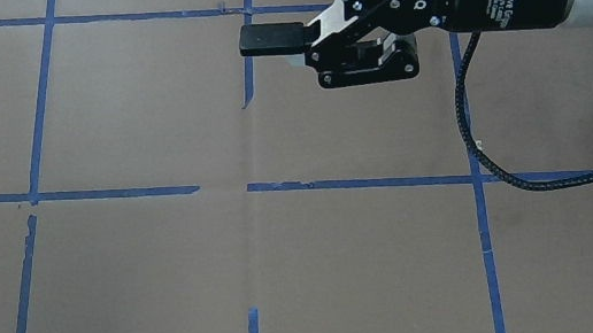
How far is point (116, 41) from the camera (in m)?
0.979
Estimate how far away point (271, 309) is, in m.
0.828
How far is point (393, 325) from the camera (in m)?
0.807
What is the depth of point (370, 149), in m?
0.898
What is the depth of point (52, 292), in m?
0.844
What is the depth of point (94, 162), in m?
0.907
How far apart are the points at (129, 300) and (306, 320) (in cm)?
18.5
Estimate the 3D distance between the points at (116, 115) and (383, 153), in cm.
30.9
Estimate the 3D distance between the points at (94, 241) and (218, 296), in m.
0.149
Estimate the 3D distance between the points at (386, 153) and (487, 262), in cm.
16.2
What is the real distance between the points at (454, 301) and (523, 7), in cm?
47.0
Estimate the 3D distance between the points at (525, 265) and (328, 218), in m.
0.209
